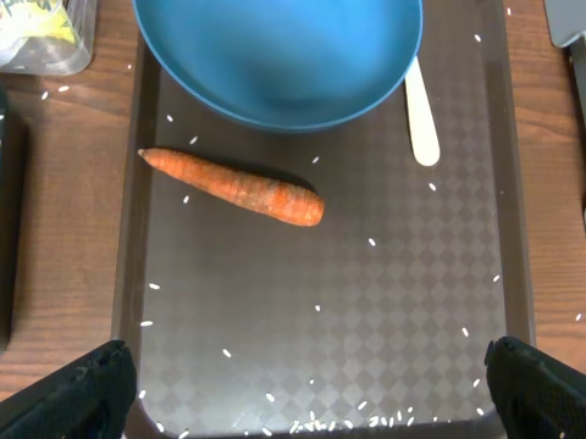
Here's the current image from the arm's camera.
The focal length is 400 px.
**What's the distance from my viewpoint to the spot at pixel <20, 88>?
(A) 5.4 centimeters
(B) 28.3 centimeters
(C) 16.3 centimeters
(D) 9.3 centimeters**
(B) 28.3 centimeters

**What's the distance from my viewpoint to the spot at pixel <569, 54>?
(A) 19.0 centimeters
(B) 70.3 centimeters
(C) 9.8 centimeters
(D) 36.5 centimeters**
(D) 36.5 centimeters

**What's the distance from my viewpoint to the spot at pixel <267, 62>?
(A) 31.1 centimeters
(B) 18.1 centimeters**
(A) 31.1 centimeters

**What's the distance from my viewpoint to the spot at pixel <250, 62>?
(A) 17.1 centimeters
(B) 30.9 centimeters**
(B) 30.9 centimeters

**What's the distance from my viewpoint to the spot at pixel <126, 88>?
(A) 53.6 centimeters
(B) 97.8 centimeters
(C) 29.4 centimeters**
(C) 29.4 centimeters

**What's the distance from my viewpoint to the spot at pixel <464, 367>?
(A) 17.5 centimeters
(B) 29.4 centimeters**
(B) 29.4 centimeters

